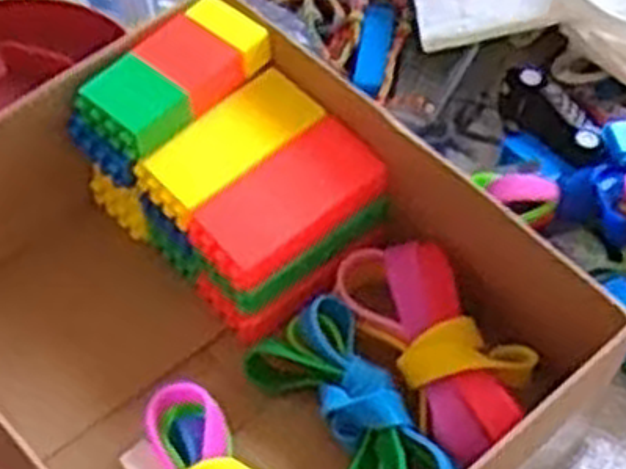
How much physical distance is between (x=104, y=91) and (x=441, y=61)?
6.26 inches

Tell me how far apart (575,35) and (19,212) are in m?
0.24

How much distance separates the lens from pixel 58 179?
45.5 centimetres

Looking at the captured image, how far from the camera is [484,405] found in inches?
14.77

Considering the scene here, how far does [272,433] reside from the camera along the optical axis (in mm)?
413

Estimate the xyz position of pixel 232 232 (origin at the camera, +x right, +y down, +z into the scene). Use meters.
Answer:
(-0.028, 0.000, 0.408)

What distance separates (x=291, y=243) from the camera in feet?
1.35

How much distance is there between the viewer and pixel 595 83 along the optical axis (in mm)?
498

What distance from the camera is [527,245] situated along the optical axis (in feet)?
1.24

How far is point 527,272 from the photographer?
1.243ft

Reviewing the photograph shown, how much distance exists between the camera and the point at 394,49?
515 millimetres

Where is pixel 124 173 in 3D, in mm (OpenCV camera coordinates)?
(-68, -22, 430)

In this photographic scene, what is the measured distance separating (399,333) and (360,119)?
7.7 centimetres

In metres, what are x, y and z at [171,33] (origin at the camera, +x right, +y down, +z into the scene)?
(-0.052, -0.074, 0.439)

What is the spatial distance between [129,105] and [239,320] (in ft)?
0.28

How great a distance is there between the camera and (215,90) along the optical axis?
436 mm
